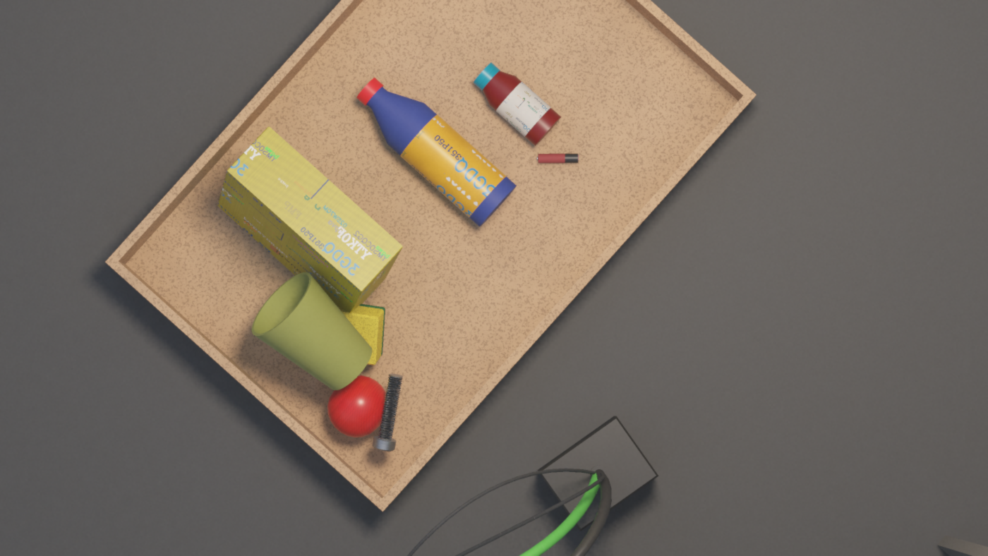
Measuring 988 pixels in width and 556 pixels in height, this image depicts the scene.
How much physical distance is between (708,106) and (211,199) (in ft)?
1.814

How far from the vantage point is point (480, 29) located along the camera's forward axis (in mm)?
3813

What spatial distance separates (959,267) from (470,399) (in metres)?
0.554

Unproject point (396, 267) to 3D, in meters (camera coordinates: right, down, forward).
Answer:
(-0.107, -0.012, 3.803)

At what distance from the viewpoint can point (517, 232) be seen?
3804 mm

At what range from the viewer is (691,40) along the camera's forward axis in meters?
3.740

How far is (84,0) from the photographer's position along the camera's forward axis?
3818 mm

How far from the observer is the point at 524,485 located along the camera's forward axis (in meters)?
3.797

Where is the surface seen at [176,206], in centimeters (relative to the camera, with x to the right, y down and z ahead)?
(-34.7, -7.8, 379.5)

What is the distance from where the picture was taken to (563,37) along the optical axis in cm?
381.2

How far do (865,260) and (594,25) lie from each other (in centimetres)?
39.2

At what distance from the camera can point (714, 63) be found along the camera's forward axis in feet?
12.266

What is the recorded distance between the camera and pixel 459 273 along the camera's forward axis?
12.476ft

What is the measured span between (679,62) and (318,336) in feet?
1.673
